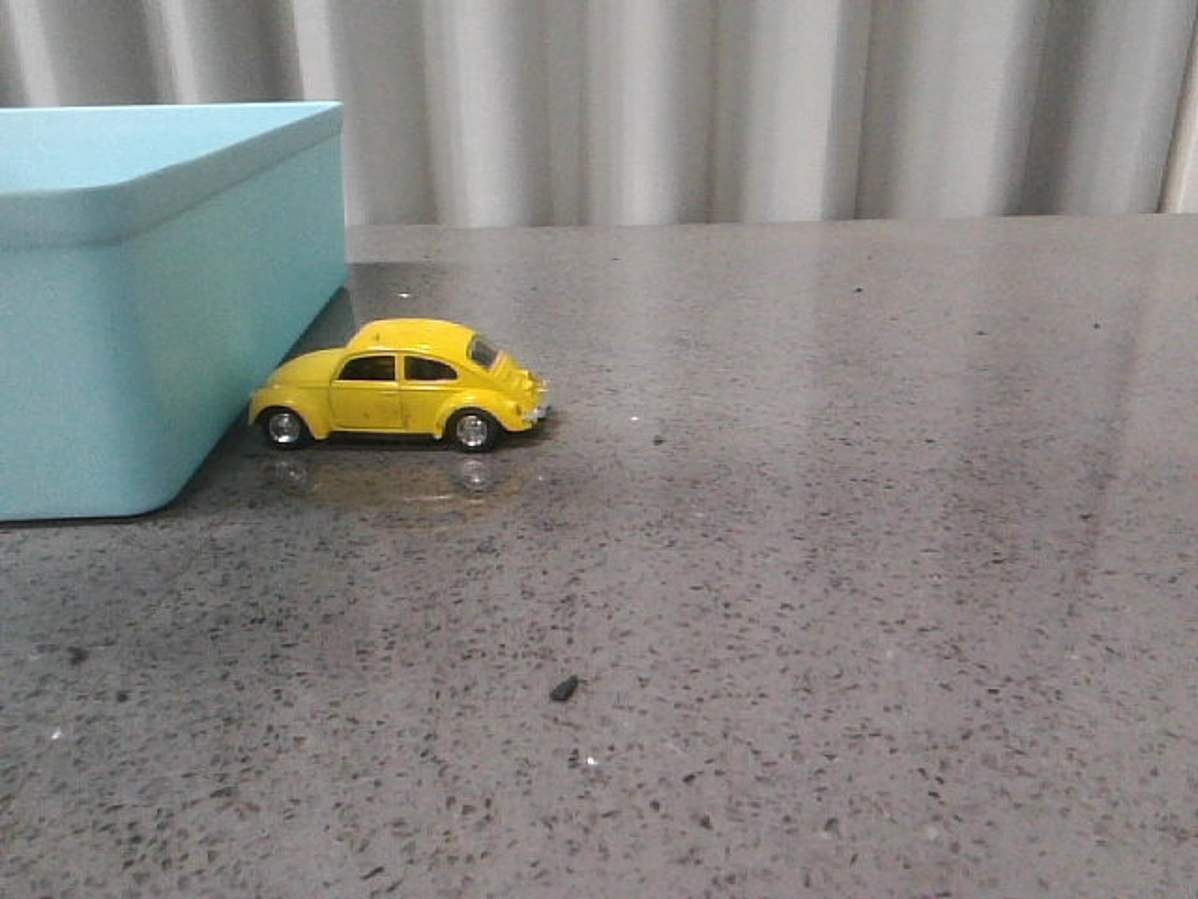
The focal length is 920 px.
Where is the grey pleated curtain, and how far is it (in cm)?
(644, 109), 69.0 cm
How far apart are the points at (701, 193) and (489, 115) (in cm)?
20.3
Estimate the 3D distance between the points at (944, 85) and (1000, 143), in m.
0.063
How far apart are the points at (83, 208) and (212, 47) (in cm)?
52.9
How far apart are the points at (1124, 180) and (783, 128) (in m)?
0.263
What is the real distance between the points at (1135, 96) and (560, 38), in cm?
43.7
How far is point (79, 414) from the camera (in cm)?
26.8
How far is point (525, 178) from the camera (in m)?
0.726
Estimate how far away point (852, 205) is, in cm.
79.5
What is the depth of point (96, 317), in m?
0.257
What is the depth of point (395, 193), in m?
0.754
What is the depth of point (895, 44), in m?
0.741
